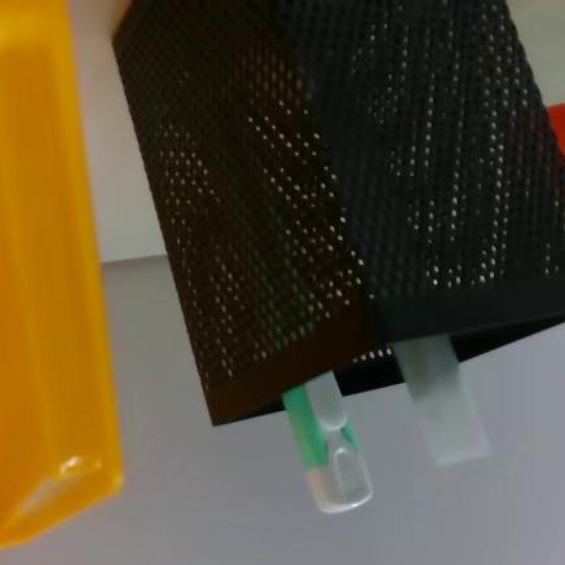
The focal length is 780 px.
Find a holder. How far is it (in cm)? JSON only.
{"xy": [375, 195], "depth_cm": 15.3}
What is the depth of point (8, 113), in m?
0.112
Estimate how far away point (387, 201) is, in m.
0.153
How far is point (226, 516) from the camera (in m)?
0.377
